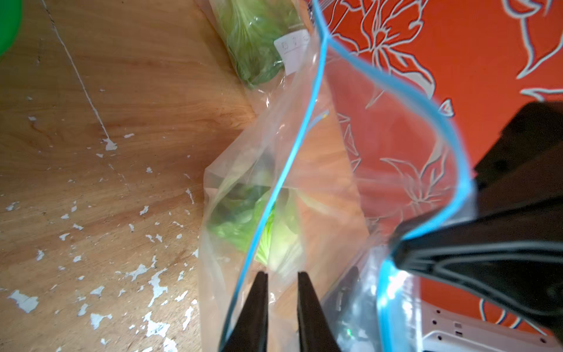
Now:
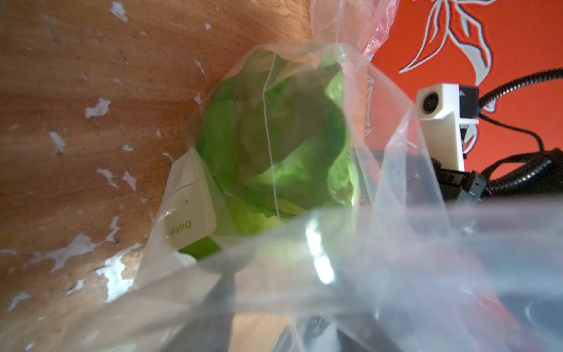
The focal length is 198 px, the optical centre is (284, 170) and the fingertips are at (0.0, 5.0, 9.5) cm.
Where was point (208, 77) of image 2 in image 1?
[192, 178]
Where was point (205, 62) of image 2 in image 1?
[189, 173]
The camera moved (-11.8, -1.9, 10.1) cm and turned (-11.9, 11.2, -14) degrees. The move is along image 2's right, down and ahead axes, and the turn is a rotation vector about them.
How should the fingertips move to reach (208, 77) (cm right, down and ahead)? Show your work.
In image 1: (192, 178)
Lens distortion: small
With the camera's turn undone = (192, 178) rotated by (11.9, -11.2, 14) degrees = (143, 104)
Shift in x = 143 − 208 = -65 px
Pixels from centre = 143 − 284 = -141 px
Depth = (focal length × move right − pixels from centre × move ahead) ÷ shift = (198 × (-11.8) − (-141) × 10.1) ÷ (-65) = (-2336.4 − (-1424.1)) ÷ (-65) = -912.3 ÷ (-65) = 14.0 cm
Right of the camera ≈ -5.4 cm
Down from the camera ≈ -6.1 cm
From the fingertips = (right, down, depth) − fingertips = (-5.4, -6.1, 14.0) − (0.0, 5.0, 9.5) = (-5.4, -11.1, 4.5) cm
If I closed now, would that point be between the fingertips? no
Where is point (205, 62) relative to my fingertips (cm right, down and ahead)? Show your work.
In image 1: (189, 173)
Lens distortion: small
With the camera's turn undone = (189, 173) rotated by (11.9, -11.2, 14) degrees = (140, 97)
Shift in x = 140 − 205 = -65 px
Pixels from centre = 140 − 284 = -144 px
Depth = (focal length × move right − pixels from centre × move ahead) ÷ shift = (198 × (-11.8) − (-144) × 10.1) ÷ (-65) = (-2336.4 − (-1454.4)) ÷ (-65) = -882 ÷ (-65) = 13.6 cm
Right of the camera ≈ -5.5 cm
Down from the camera ≈ -6.9 cm
From the fingertips = (right, down, depth) − fingertips = (-5.5, -6.9, 13.6) − (0.0, 5.0, 9.5) = (-5.5, -11.9, 4.1) cm
If I closed now, would that point be between the fingertips? no
